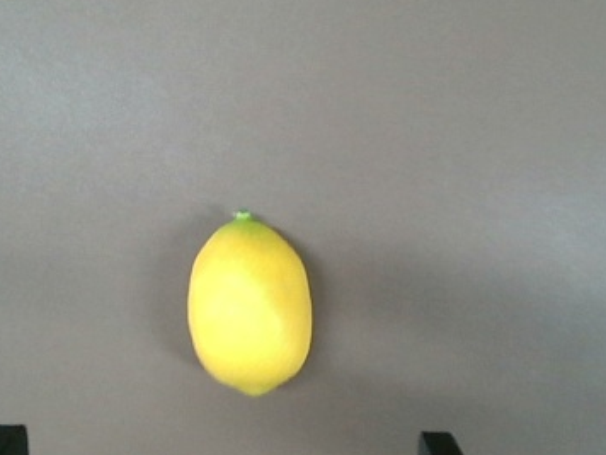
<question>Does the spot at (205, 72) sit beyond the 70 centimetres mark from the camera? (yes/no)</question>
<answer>no</answer>
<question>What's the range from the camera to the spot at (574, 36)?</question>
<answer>38.0 centimetres</answer>
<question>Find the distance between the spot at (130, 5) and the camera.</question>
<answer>36.0 centimetres</answer>
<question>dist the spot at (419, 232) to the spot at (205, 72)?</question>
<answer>15.1 centimetres</answer>
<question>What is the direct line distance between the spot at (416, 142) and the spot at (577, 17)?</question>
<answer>11.6 centimetres</answer>
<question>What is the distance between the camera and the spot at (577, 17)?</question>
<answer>38.0 centimetres</answer>
